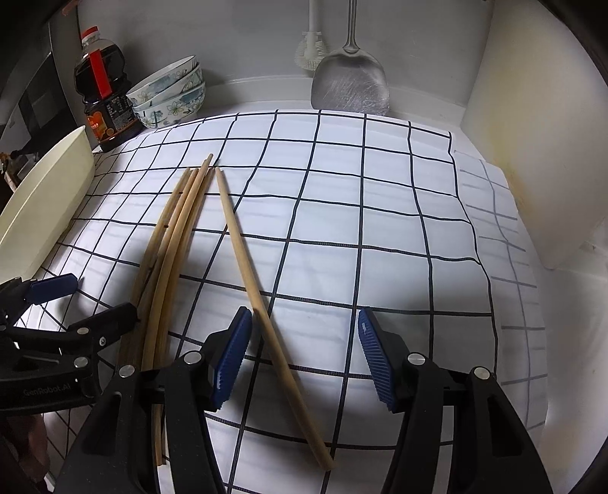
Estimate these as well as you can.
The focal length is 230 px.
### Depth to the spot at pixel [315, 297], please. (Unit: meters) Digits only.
0.13

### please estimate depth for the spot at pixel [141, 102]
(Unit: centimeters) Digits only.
20

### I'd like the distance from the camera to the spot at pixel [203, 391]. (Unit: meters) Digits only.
0.06

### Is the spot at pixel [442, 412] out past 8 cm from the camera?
no

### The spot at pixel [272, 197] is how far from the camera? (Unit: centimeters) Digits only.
18

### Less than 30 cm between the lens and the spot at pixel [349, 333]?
yes

